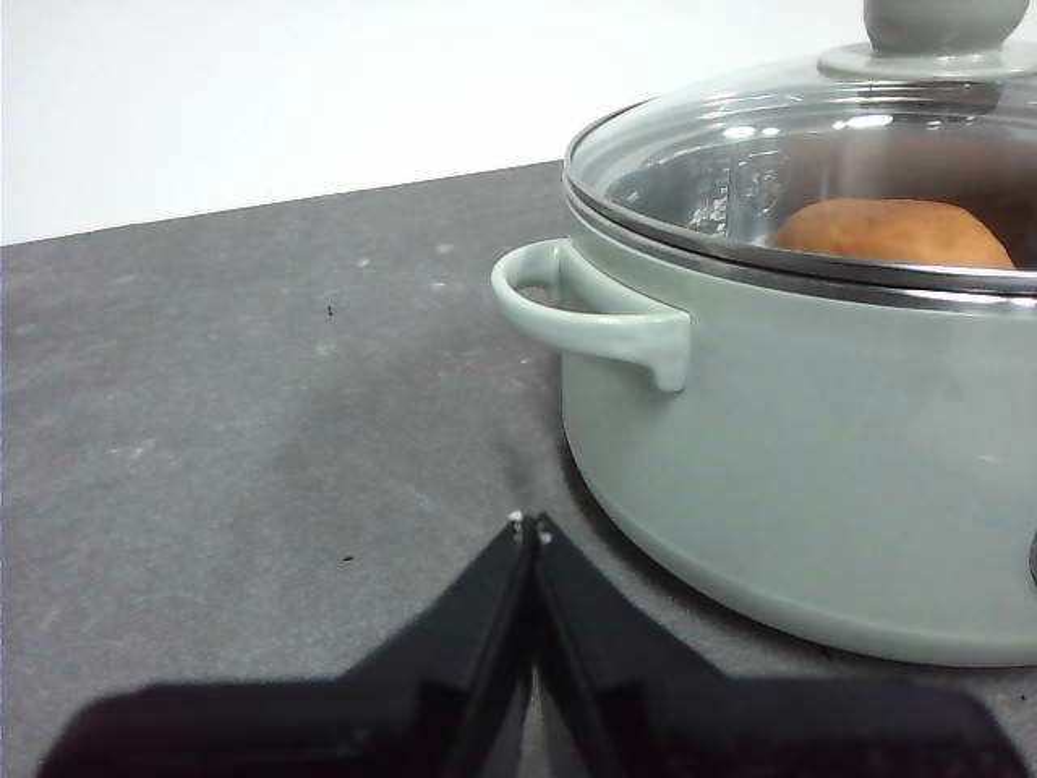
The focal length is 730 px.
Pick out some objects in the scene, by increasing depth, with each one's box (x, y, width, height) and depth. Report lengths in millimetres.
light green pot: [493, 209, 544, 457]; 192 mm
brown potato: [771, 198, 243, 71]; 278 mm
glass pot lid: [565, 0, 472, 295]; 312 mm

